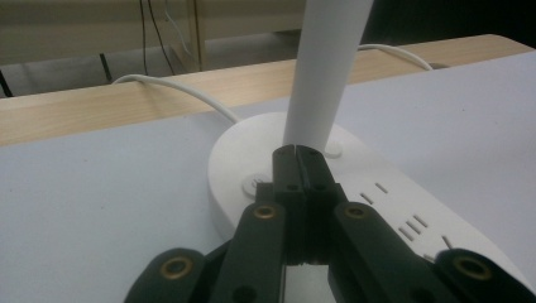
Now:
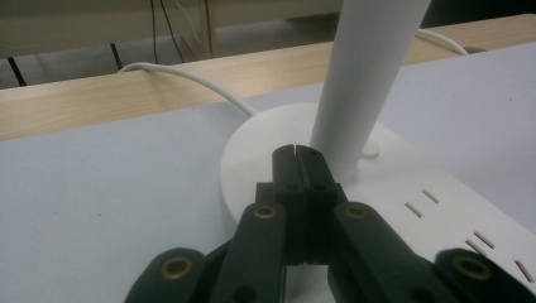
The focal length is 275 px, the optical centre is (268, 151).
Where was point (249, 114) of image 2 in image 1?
[233, 121]
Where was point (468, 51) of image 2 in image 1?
[433, 66]
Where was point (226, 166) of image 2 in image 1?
[213, 164]
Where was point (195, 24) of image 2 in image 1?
[184, 36]
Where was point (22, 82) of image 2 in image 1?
[7, 90]
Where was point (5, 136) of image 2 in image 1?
[9, 141]
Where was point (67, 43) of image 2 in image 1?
[56, 53]
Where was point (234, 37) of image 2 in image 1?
[223, 48]
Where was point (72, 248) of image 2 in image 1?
[79, 235]
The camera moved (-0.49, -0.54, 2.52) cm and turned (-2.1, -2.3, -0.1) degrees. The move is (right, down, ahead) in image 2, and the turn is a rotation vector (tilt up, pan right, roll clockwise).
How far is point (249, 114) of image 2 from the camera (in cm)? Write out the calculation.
In image 1: (233, 121)
Lens distortion: small
Corrected for the turn = (233, 121) rotated by (2.1, 2.3, 0.1) degrees = (244, 111)
Parallax in x = 244 - 249 = -5 px, too small to triangulate
Depth by eye ≈ 18.6 cm
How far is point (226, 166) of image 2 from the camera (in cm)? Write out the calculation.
In image 1: (213, 164)
Lens distortion: small
Corrected for the turn = (213, 164) rotated by (2.1, 2.3, 0.1) degrees = (224, 154)
Parallax in y = 154 - 166 = -12 px
Pixels from centre = 154 - 151 = 3 px
Depth = (focal length × move down - pixels from centre × move ahead) / parallax = (275 × (-0.54) - 3 × 2.52) / (-12) = (-148.5 - 7.56) / (-12) = -156.06 / (-12) = 13.0 cm
